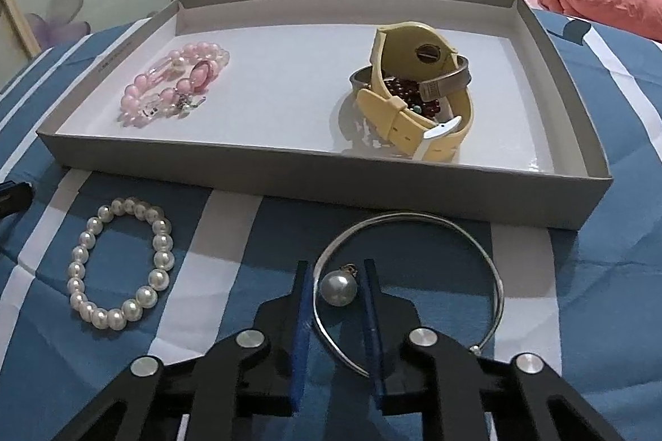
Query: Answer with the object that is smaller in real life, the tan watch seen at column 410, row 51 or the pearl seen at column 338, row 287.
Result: the pearl
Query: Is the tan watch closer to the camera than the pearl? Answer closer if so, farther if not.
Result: farther
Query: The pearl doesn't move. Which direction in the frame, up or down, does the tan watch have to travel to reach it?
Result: down
